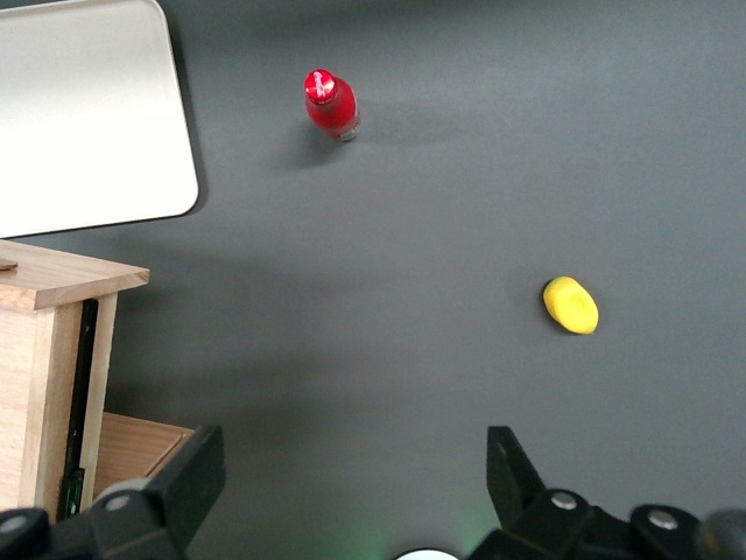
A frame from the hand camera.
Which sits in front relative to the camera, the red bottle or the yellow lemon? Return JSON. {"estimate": "red bottle"}
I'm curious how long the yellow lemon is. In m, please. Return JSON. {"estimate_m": 0.083}
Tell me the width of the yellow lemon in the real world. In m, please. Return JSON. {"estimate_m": 0.053}
